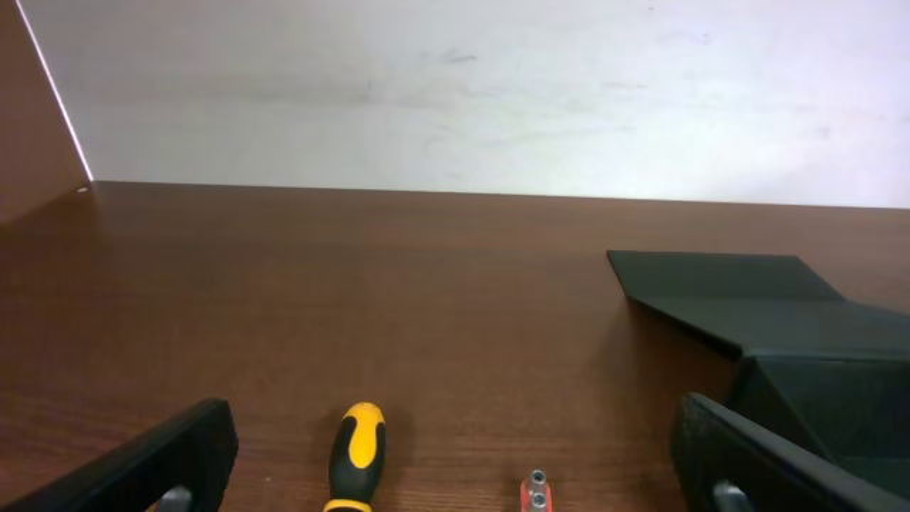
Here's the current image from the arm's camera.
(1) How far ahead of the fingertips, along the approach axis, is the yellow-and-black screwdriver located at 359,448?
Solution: Around 4.2 in forward.
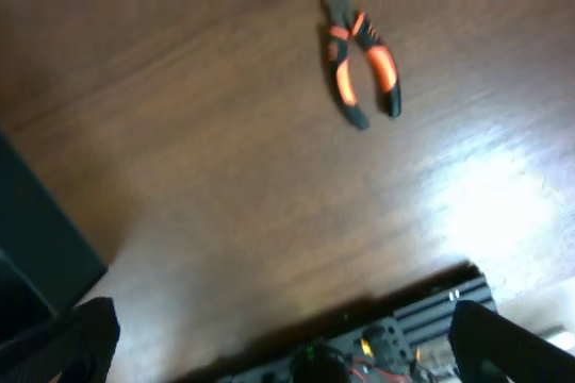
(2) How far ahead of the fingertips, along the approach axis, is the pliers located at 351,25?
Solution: Around 9.5 in forward.
